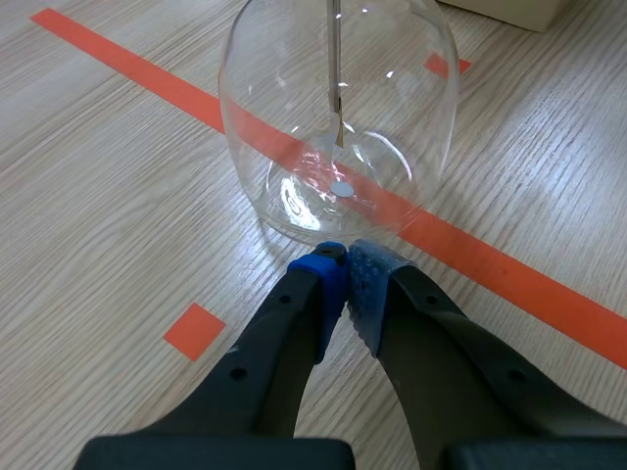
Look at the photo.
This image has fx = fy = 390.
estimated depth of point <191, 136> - 22.9 cm.
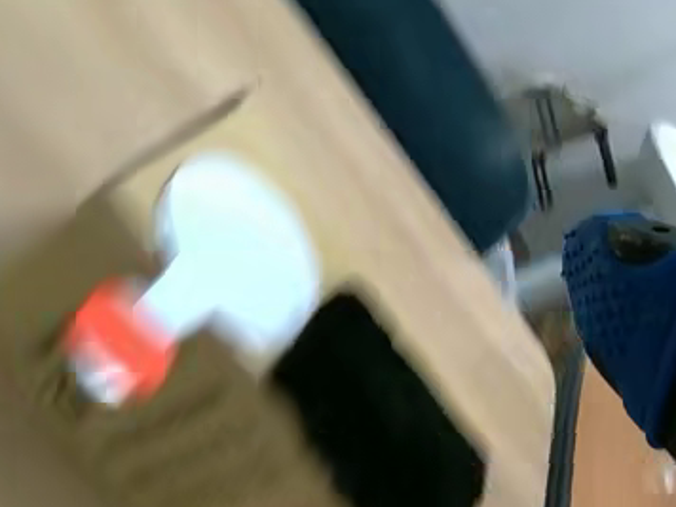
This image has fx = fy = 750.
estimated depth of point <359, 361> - 26.1 cm.
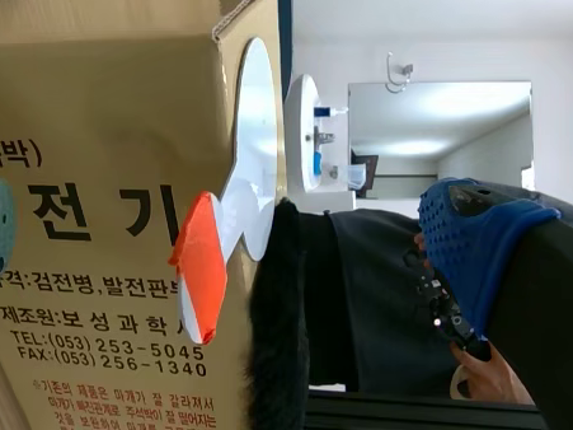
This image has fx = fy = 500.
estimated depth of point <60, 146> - 13.1 cm.
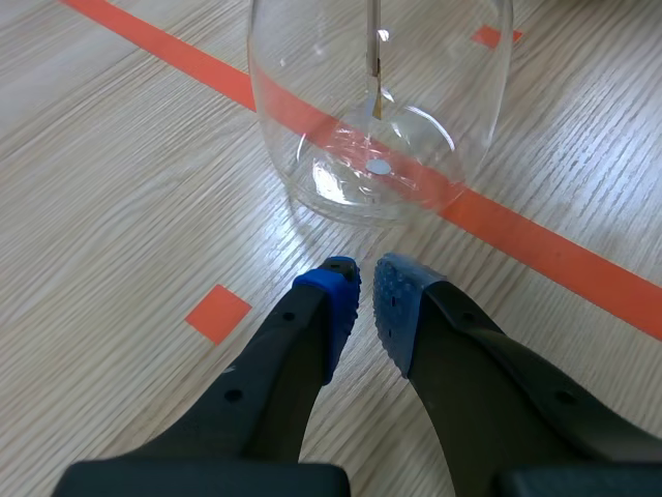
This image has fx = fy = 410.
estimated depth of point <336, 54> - 23.8 cm.
